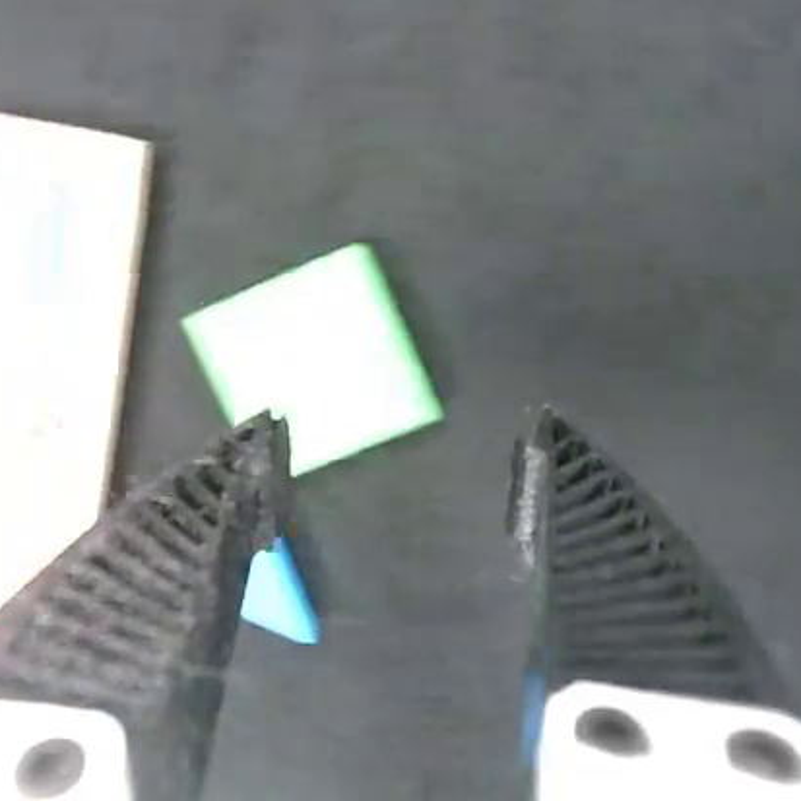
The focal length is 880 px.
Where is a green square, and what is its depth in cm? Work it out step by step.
Pixel: (311, 359)
Endpoints: (221, 406), (407, 327)
Size in the image = √((407 - 221)² + (406 - 327)²) = 202 px
Real size ≈ 3.8 cm
Distance from the camera = focal length × real size / size in the image = 880 × 3.8 / 202 = 16.6 cm
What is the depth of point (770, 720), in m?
0.076
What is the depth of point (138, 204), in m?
0.163
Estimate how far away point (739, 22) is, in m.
0.161
